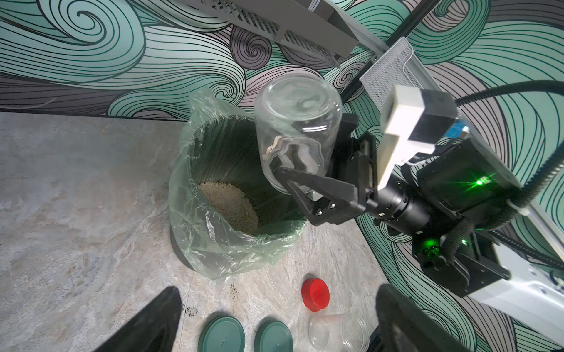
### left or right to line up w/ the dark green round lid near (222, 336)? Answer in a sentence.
That's left.

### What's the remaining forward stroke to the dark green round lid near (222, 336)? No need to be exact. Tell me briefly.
Roughly 14cm.

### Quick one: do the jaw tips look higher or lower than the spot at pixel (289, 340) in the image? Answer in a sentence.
The jaw tips are higher in the image.

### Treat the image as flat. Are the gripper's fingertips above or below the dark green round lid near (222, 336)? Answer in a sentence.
The gripper's fingertips appear above the dark green round lid near (222, 336) in the image.

